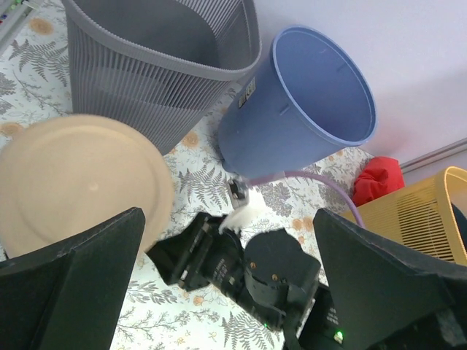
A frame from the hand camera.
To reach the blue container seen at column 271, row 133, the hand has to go right.
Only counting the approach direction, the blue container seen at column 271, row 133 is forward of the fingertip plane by 29.4 cm.
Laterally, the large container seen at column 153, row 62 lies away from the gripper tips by 8.5 cm to the left.
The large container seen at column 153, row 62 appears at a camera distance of 30.8 cm.
